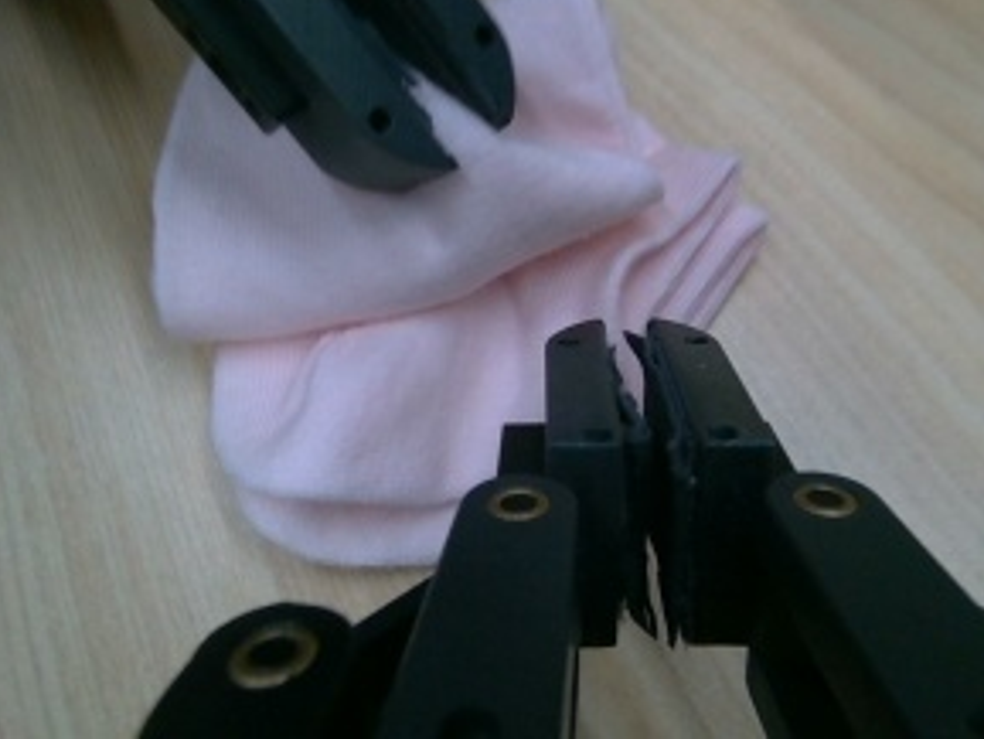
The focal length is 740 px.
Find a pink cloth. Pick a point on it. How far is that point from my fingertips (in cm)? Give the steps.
Where the fingertips would meet: pixel (622, 373), depth ≈ 11.2 cm
Pink cloth: pixel (383, 304), depth ≈ 11.5 cm
Ahead = object depth - fingertip depth = 11.5 - 11.2 = 0.3 cm
Right of the fingertips ≈ -3.7 cm
Down from the fingertips ≈ -1.0 cm
Distance = √(ahead² + right² + down²) = √(0.3² + (-3.7)² + (-1.0)²) = 3.8 cm
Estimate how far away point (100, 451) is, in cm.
12.2
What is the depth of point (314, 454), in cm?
10.0
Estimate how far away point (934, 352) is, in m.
0.133
